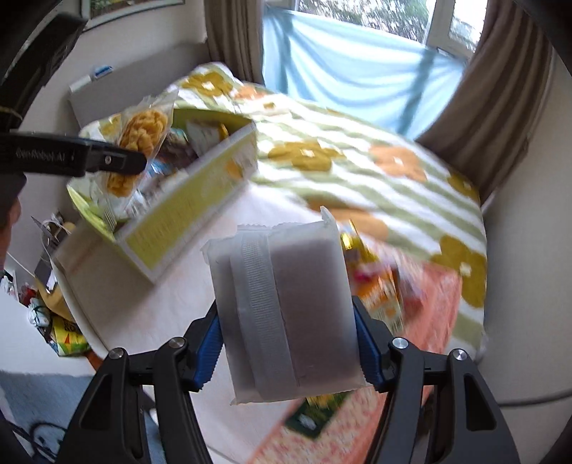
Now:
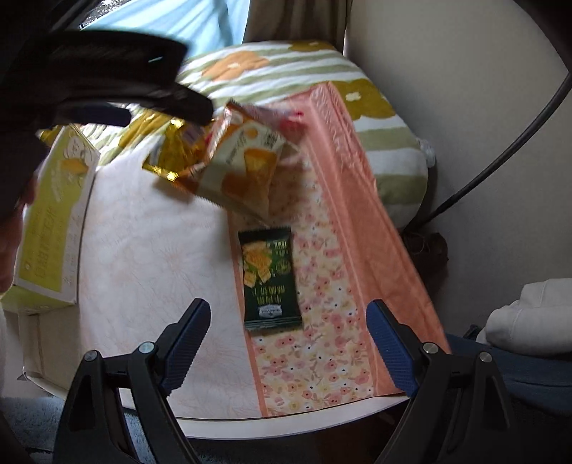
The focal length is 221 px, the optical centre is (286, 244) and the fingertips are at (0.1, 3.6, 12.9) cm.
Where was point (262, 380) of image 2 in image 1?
[264, 450]
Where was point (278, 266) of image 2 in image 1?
[334, 404]
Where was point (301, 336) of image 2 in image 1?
[309, 445]
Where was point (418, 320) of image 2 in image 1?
out of view
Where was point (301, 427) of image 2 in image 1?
out of view
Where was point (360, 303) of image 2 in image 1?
[355, 450]
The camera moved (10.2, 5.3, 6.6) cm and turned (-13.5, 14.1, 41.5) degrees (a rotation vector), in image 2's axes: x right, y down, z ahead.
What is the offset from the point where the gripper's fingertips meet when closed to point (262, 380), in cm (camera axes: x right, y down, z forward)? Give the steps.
Same point in image 1: (264, 450)
Lens distortion: too large to triangulate
Depth by eye ≈ 16.6 cm
Right of the camera ≈ -2.1 cm
Down from the camera ≈ 12.0 cm
Offset = (right, down, depth) − fingertips = (-2.1, 12.0, 16.6) − (0.1, 3.6, 12.9) = (-2.2, 8.4, 3.7) cm
Between the fingers? no
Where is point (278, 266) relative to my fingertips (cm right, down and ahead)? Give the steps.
Same point in image 1: (334, 404)
Lens distortion: too large to triangulate
Depth by eye ≈ 19.8 cm
Right of the camera = (x − centre x) × depth / focal length = (278 − 286) × 19.8 / 221 = -0.7 cm
Down from the camera = (y − centre y) × depth / focal length = (266 − 244) × 19.8 / 221 = 2.0 cm
Offset = (right, down, depth) − fingertips = (-0.7, 2.0, 19.8) − (0.1, 3.6, 12.9) = (-0.8, -1.6, 6.9) cm
Between the fingers? no
